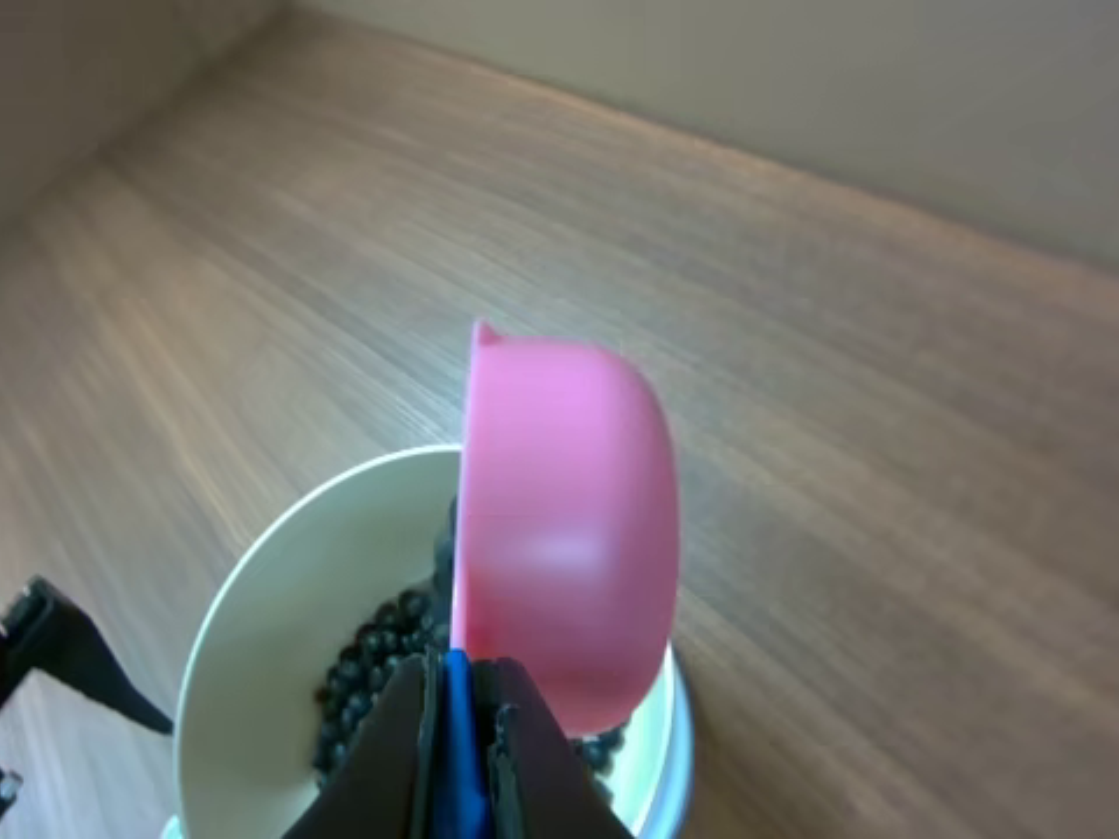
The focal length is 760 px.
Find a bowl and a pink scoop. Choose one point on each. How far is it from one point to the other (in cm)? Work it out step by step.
Bowl: at (343, 551), depth: about 30.3 cm
Pink scoop: at (567, 525), depth: about 11.9 cm
Offset across the image: about 7.4 cm
Depth offset = 30.3 - 11.9 = 18.4 cm
Total distance = sqrt(offset across the image^2 + depth offset^2) = sqrt(7.4^2 + 18.4^2) = 19.8 cm
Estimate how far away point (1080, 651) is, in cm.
26.0
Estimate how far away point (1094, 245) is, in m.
0.332
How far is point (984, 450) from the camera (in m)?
0.308
